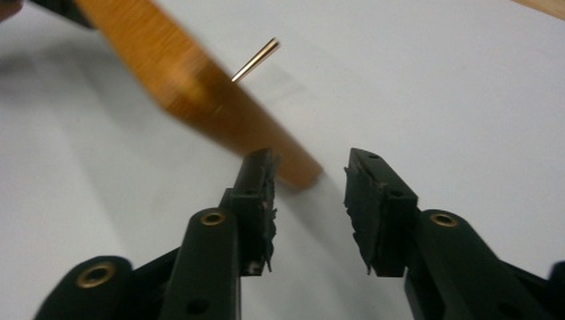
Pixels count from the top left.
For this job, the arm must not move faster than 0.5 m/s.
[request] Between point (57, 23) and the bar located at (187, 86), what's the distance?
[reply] 0.301 m
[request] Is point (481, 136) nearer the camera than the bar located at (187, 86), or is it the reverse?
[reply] The bar located at (187, 86)
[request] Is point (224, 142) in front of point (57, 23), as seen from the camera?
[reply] Yes
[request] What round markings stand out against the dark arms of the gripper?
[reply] Brass-coloured rings
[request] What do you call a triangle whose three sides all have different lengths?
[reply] A scalene triangle
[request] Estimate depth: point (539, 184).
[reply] 0.176 m
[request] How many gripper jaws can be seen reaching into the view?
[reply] There are two gripper jaws.
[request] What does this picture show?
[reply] A black gripper is open over a pale surface, near a tapered orange-brown piece and a thin, shiny metal rod.
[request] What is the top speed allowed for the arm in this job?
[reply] 0.5 m/s
